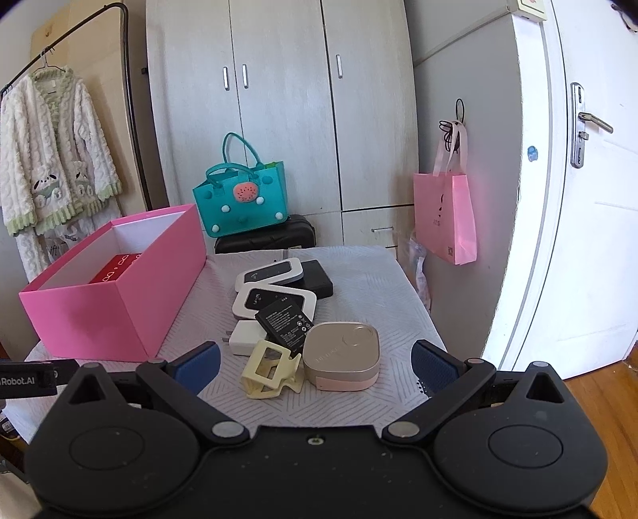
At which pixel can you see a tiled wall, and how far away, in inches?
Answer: I can't see the tiled wall here.
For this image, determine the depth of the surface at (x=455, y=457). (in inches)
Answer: I'd say 1.8 inches.
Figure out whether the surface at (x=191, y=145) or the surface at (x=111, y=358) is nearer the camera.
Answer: the surface at (x=111, y=358)
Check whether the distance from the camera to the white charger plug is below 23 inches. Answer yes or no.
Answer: Yes
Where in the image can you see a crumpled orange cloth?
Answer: I don't see any crumpled orange cloth in this image.
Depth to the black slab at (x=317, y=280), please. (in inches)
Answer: The camera is 16.1 inches from the black slab at (x=317, y=280).
